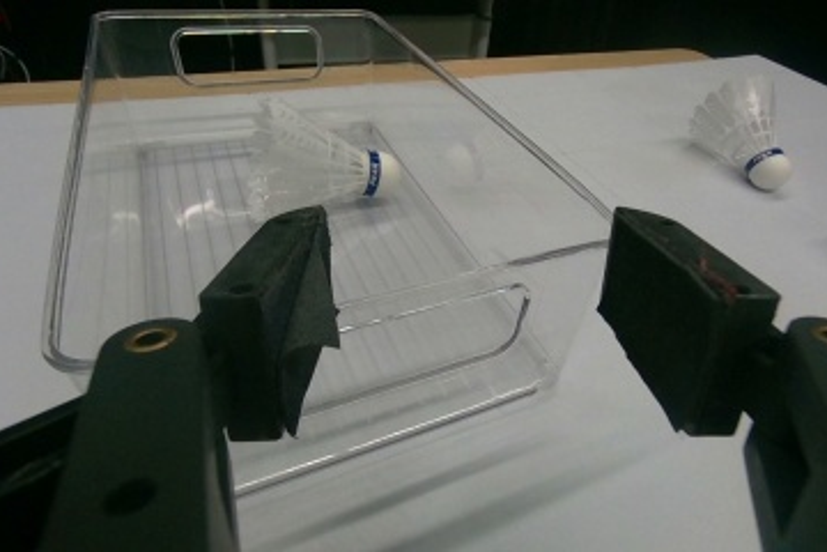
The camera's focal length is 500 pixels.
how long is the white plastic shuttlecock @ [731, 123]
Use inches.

2.8in

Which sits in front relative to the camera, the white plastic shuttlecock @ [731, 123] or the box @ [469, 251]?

The box

